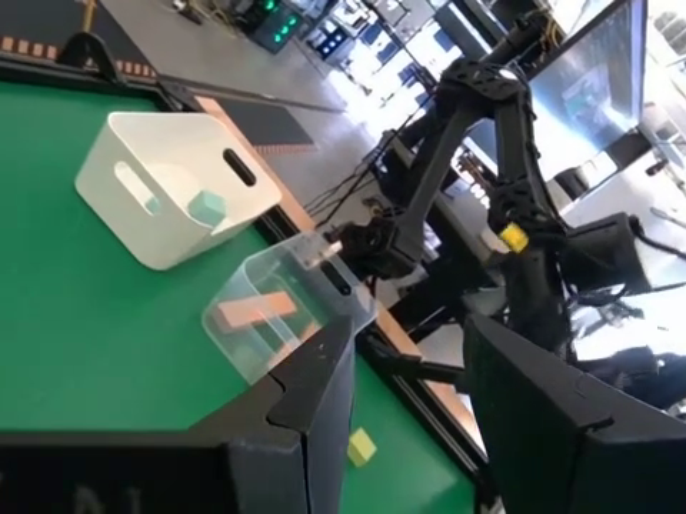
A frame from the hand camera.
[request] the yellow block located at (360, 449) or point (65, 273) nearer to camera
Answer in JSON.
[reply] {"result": "point (65, 273)"}
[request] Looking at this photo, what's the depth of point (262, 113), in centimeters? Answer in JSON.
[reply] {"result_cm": 348.1}
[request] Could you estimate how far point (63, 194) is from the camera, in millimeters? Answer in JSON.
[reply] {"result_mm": 439}
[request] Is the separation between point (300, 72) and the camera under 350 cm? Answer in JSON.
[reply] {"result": false}
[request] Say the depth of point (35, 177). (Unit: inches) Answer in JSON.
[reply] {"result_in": 16.8}
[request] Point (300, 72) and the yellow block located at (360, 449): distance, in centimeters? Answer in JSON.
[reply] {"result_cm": 508.4}
